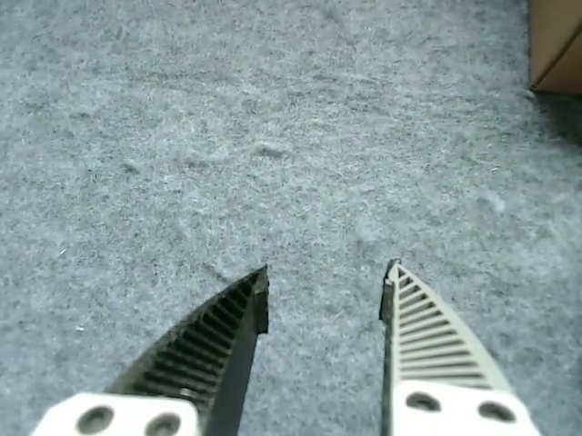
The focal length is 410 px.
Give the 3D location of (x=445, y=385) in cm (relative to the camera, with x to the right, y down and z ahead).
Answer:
(2.9, 3.2, 7.8)

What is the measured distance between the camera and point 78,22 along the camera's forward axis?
222mm

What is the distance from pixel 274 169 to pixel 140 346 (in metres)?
0.092

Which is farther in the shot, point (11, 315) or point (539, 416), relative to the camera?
point (11, 315)

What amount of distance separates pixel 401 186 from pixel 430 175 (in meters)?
0.013

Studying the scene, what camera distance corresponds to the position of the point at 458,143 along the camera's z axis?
17.6cm

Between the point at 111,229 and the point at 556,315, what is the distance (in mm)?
183

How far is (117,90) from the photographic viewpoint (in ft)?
0.674

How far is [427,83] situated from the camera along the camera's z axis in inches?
7.32

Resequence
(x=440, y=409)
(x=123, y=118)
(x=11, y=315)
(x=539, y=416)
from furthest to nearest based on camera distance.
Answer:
(x=123, y=118)
(x=11, y=315)
(x=539, y=416)
(x=440, y=409)

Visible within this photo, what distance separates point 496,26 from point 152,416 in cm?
20.8

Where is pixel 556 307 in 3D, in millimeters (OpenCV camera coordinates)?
(98, 33, 153)

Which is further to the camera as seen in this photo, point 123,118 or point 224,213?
point 123,118

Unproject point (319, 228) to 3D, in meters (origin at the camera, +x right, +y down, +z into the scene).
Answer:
(0.012, 0.004, 0.172)

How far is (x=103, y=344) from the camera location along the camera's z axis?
169 mm

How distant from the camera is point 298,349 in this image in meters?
0.159

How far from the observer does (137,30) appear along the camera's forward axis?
0.215 metres

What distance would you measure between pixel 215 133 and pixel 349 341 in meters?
0.110

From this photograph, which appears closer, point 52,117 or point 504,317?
point 504,317

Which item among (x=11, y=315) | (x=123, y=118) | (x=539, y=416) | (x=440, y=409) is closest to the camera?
(x=440, y=409)

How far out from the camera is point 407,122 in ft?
0.595

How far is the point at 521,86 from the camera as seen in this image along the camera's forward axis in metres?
0.180

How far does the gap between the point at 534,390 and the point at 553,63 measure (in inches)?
4.85
